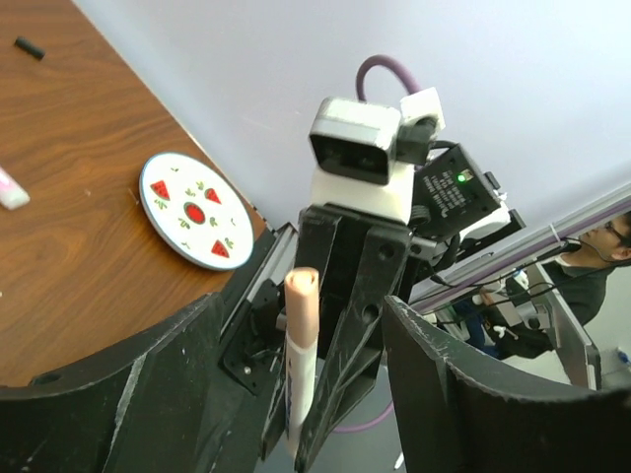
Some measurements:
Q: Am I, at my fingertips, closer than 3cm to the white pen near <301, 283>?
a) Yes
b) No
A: a) Yes
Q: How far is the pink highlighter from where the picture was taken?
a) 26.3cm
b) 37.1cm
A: b) 37.1cm
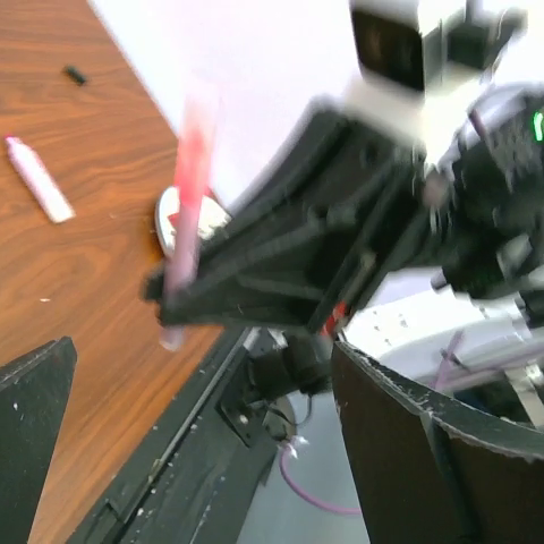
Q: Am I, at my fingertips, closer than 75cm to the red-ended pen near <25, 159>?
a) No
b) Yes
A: b) Yes
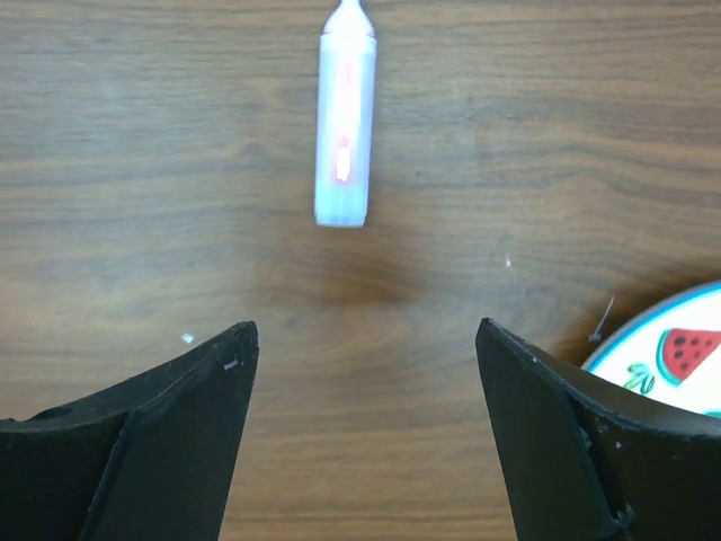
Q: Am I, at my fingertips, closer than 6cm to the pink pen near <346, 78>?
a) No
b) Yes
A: a) No
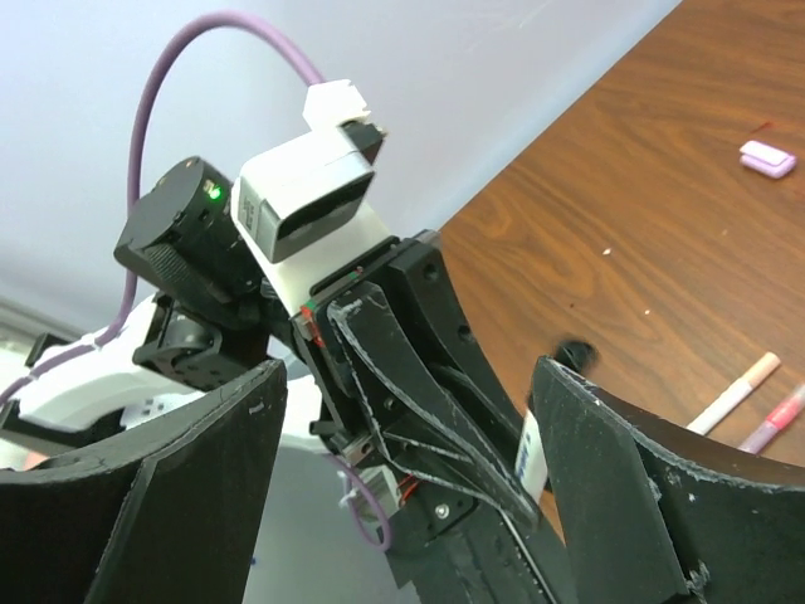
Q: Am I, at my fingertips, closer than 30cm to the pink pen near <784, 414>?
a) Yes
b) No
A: b) No
